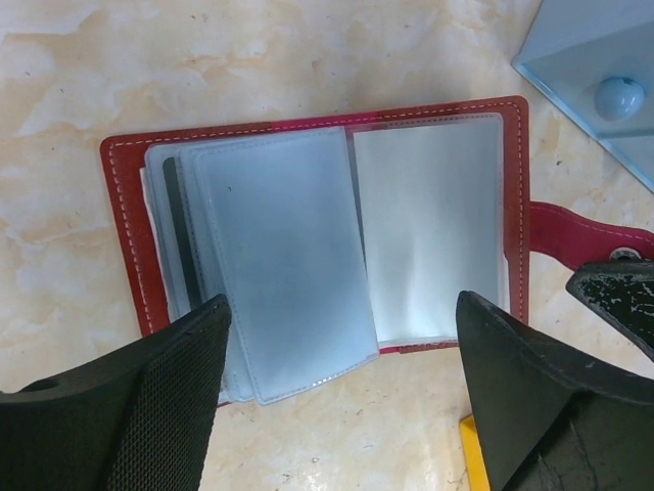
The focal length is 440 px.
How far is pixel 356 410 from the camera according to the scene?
0.669ft

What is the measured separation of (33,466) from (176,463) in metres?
0.047

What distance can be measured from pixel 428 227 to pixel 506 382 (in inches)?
3.06

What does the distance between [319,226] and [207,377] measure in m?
0.067

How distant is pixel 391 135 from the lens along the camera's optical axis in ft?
0.538

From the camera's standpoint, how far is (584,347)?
26.6cm

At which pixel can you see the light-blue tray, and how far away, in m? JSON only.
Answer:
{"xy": [642, 61], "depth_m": 0.167}

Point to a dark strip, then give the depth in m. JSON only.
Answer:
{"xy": [180, 225], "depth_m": 0.149}

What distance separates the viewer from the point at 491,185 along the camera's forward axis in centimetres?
16.2

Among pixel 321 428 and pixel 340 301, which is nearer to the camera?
pixel 340 301

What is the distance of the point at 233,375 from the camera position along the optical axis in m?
0.162

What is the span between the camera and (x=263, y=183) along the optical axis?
0.154 metres

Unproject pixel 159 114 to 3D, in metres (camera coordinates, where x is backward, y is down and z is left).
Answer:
(-0.152, -0.045, 0.057)

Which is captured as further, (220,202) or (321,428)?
(321,428)

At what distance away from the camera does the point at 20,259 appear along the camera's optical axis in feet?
0.468

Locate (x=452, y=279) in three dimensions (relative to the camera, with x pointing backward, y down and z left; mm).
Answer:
(-173, 14, -50)

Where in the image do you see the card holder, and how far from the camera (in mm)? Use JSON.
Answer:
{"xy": [315, 235], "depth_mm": 164}

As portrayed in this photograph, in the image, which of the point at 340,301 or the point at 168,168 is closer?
the point at 168,168

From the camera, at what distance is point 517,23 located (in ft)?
0.674

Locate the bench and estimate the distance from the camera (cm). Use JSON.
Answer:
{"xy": [29, 83], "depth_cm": 13.6}

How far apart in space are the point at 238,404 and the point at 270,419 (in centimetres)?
1.6
